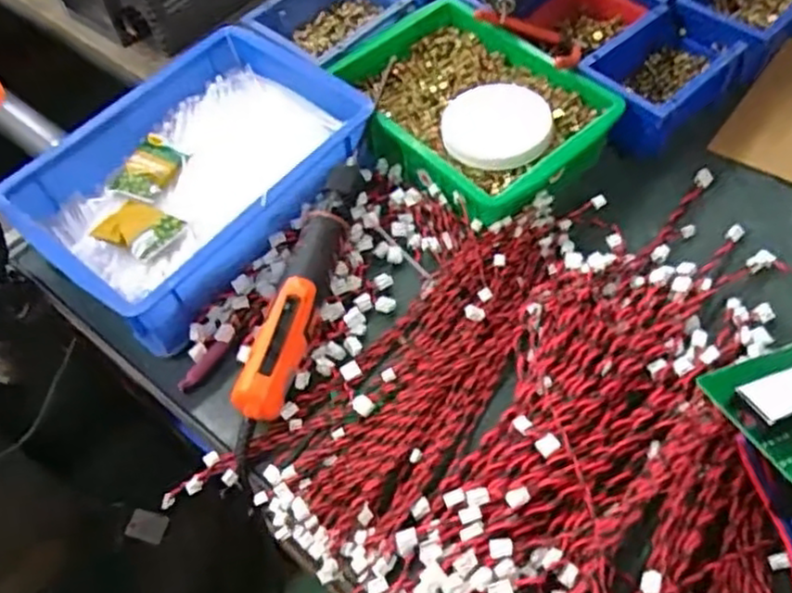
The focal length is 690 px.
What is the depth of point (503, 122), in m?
0.630
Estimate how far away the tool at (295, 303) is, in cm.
57.4
